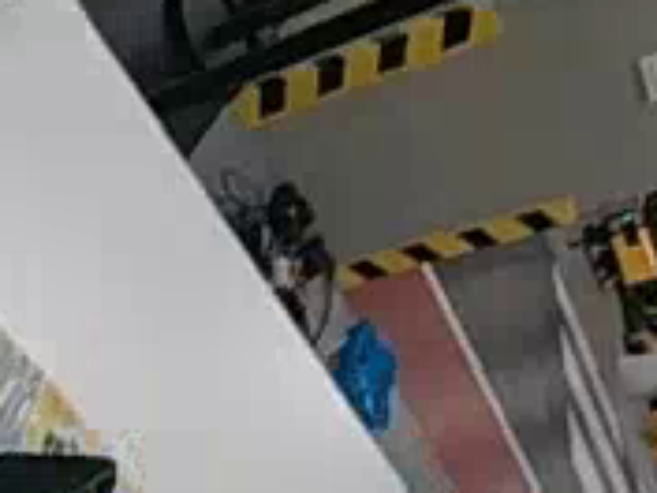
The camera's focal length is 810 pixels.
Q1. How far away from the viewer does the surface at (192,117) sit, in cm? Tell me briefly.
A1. It's 215 centimeters away.

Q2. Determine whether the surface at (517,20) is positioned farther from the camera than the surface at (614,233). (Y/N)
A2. N.

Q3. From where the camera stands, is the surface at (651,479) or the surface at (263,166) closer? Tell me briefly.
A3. That would be the surface at (263,166).

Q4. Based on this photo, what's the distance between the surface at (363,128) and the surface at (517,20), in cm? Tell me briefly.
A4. Around 54 centimeters, point to point.

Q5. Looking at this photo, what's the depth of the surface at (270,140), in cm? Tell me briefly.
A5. It's 245 centimeters away.

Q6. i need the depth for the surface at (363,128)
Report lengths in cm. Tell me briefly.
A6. Depth: 236 centimeters.

